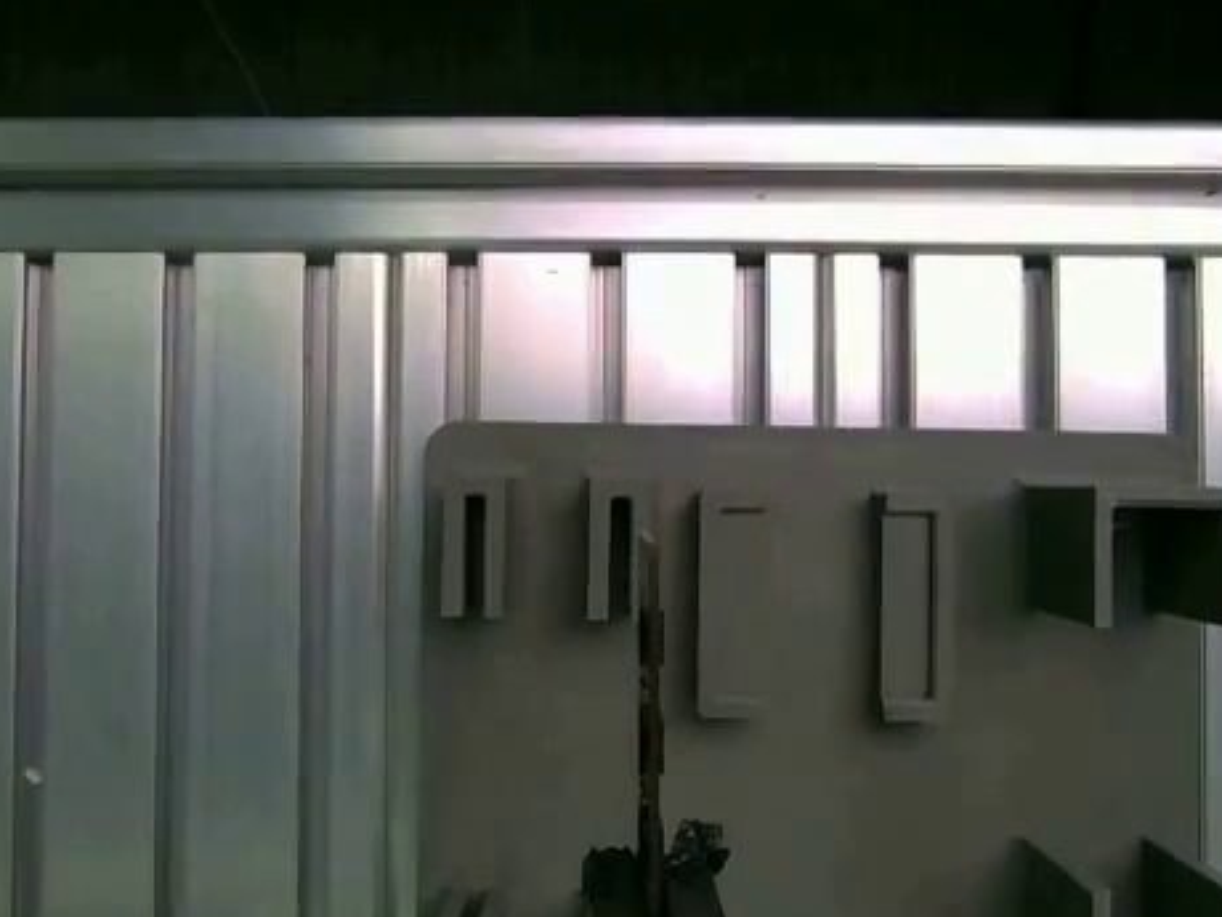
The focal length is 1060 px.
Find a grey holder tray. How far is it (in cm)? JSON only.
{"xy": [931, 689], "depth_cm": 26.8}
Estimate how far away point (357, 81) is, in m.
1.09
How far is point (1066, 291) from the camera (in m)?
0.29
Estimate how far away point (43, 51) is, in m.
1.09
